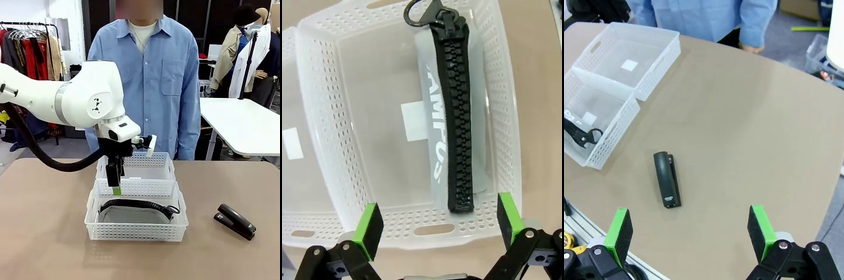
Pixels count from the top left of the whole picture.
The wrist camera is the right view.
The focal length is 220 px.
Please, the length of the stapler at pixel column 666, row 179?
4.5 inches
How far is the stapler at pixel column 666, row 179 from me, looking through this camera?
17.3 inches
